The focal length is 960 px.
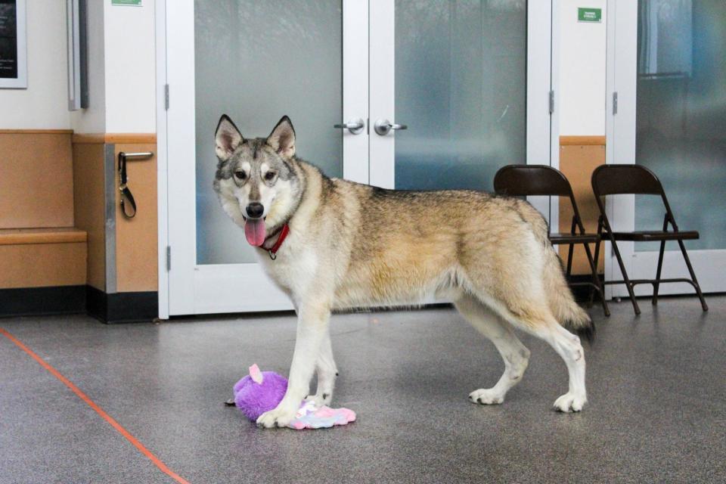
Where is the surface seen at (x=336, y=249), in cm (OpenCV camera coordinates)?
(-10, 3, 367)

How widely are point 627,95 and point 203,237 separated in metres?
3.15

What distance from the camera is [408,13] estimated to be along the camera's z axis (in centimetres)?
634

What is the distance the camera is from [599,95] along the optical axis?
6.79m

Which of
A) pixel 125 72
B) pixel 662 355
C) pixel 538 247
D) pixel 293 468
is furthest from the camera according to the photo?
pixel 125 72

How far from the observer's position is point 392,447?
3178mm

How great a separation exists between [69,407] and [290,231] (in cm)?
112

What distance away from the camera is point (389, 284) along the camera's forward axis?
12.4 ft

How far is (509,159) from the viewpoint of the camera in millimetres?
6676

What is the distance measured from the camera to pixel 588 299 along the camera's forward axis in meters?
6.71

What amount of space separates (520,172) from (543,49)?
92 cm

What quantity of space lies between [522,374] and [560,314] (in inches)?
13.3

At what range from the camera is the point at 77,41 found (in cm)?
625

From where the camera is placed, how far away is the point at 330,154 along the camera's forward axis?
6254 millimetres

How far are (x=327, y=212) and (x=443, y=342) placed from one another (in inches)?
70.0

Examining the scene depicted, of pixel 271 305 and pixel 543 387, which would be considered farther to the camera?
pixel 271 305

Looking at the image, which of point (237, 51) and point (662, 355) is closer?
point (662, 355)

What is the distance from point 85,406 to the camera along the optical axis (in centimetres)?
377

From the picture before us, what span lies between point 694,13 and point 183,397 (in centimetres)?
497

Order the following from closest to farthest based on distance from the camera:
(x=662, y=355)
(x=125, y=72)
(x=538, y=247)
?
(x=538, y=247) < (x=662, y=355) < (x=125, y=72)

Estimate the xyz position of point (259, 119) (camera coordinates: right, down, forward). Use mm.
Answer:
(-656, -781, 6125)

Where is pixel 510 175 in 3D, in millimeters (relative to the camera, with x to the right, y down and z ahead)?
(971, -442, 6355)

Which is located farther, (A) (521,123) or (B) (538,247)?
(A) (521,123)
